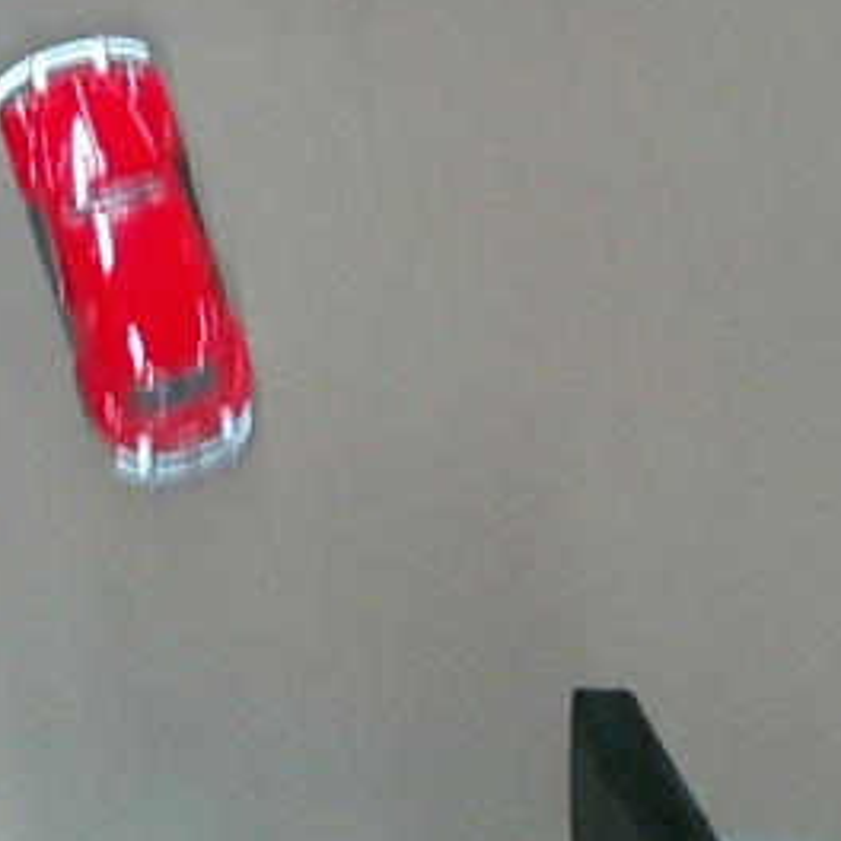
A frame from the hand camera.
Let's figure out how wide the car is. Answer: 4.4 cm
How long would the car be if I held it up to a ruler? Answer: 12.3 cm
